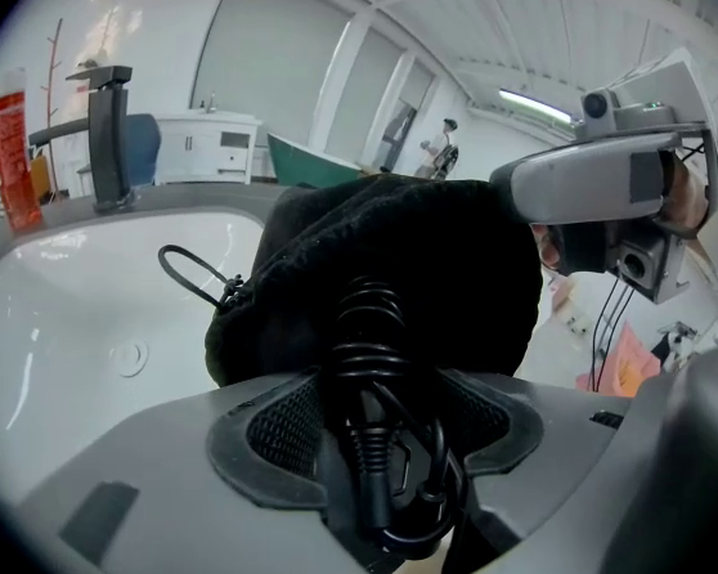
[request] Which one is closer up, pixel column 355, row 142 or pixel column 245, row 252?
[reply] Pretty sure it's pixel column 245, row 252.
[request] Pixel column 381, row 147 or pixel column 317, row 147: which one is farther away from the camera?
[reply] Probably pixel column 381, row 147.
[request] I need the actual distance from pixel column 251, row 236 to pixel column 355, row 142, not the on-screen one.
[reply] The distance is about 335 centimetres.
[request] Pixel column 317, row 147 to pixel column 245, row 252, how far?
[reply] Just about 296 centimetres.
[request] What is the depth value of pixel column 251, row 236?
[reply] Pixel column 251, row 236 sits about 24 centimetres away.
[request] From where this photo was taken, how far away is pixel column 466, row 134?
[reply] About 340 centimetres from the camera.
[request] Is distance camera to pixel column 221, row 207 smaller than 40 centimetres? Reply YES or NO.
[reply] YES
